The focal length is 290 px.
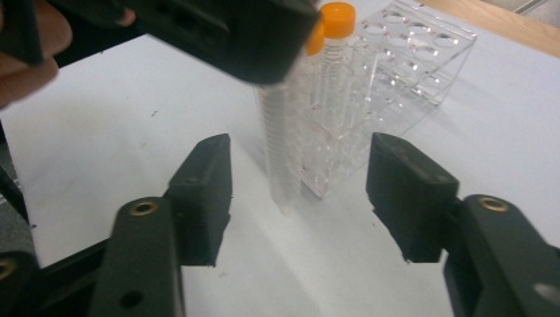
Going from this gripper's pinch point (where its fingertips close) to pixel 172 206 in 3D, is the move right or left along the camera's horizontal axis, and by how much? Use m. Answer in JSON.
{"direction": "left", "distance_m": 0.037}

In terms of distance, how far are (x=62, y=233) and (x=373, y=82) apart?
0.857 feet

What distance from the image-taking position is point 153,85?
0.319 m

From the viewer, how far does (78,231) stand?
223 mm

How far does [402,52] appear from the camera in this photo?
213mm

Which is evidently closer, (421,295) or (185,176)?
(185,176)

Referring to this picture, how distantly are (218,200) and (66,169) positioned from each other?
0.244 meters

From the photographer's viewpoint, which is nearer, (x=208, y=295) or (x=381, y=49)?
(x=208, y=295)

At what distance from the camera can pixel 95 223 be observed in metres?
0.226

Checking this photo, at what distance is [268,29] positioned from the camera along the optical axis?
6.5cm

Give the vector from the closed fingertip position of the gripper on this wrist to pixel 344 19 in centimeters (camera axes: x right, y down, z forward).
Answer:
(2.5, -8.3, 3.9)

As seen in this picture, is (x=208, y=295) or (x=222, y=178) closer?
(x=222, y=178)

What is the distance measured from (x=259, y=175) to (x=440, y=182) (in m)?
0.177

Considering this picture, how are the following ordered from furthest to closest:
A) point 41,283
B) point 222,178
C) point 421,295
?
point 421,295 > point 222,178 > point 41,283

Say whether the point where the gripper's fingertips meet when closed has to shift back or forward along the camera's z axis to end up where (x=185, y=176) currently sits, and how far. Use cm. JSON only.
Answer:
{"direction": "back", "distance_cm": 3.4}

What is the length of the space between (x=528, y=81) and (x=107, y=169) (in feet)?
1.351

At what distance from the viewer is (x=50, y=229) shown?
0.741 ft

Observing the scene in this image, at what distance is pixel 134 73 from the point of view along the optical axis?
334 mm

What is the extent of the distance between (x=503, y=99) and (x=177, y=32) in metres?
0.315

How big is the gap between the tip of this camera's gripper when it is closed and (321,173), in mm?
91

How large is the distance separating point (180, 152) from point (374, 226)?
0.580 feet

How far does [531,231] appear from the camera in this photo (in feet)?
0.204

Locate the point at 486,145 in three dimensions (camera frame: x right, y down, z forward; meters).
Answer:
(0.177, -0.011, 0.242)

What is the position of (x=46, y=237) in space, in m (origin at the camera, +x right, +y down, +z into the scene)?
(-0.181, 0.061, 0.222)

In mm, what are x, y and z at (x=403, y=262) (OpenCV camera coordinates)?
(84, 70, 193)

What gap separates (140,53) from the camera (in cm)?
35.6

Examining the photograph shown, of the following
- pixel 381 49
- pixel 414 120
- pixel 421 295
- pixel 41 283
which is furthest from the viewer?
pixel 414 120
